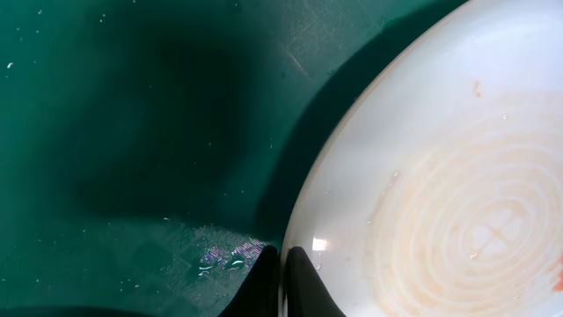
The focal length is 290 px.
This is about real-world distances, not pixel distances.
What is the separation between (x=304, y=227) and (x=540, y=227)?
100 mm

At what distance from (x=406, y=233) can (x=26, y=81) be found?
0.129 meters

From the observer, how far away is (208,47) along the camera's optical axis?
81mm

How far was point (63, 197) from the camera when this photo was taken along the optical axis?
0.089m

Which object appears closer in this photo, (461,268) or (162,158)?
(162,158)

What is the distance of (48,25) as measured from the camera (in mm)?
74

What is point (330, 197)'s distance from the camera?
97mm

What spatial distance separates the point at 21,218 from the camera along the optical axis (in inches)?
3.49

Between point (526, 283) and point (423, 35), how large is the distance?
121 millimetres

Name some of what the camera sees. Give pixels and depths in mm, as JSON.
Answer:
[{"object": "light blue plate", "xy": [441, 176], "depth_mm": 101}]

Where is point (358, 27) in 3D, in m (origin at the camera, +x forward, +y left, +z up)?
(0.086, -0.023, 0.040)

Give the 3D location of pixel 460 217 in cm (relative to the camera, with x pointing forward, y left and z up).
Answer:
(10.8, -6.7, -2.2)

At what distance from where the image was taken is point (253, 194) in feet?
0.322

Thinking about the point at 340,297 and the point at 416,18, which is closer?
the point at 416,18

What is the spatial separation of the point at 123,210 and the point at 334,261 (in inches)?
2.95

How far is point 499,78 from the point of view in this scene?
0.093m

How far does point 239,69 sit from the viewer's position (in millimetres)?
84
